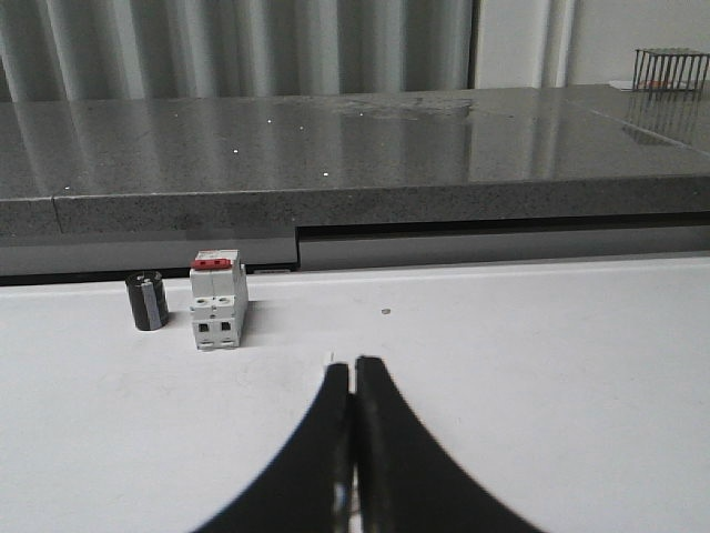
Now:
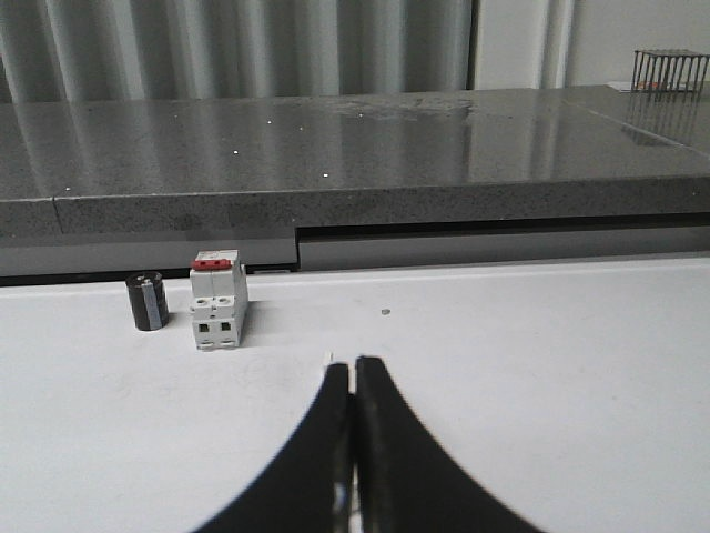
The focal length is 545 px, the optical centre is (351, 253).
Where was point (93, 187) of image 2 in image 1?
[93, 186]
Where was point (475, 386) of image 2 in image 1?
[476, 386]
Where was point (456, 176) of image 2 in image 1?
[457, 175]
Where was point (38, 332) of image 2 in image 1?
[37, 332]
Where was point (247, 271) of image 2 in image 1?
[248, 271]
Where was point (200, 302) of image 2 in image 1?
[200, 302]
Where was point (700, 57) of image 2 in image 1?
[701, 56]
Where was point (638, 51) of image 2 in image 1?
[639, 50]
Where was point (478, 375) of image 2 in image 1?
[479, 375]
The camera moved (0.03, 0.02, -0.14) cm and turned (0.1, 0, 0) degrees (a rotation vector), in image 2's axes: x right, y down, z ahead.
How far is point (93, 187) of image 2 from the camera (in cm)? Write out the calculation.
Match in image 1: (93, 186)
Lens distortion: small
With the camera's turn undone = (93, 186) rotated by (-0.1, 0, 0) degrees = (93, 187)
Disparity in x = 93 - 93 = 0 px, too small to triangulate
Depth by eye ~ 56.9 cm
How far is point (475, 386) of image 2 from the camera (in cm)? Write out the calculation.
Match in image 1: (476, 386)
Lens distortion: small
With the camera's turn undone = (476, 386) rotated by (-0.1, 0, 0) degrees = (476, 387)
Disparity in x = 476 - 475 = 1 px, too small to triangulate
Depth by eye ~ 41.1 cm
